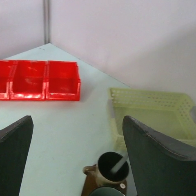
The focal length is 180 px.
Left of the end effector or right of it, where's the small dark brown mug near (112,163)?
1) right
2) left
1) right

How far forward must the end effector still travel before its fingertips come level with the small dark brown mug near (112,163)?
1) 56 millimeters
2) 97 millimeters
1) 56 millimeters

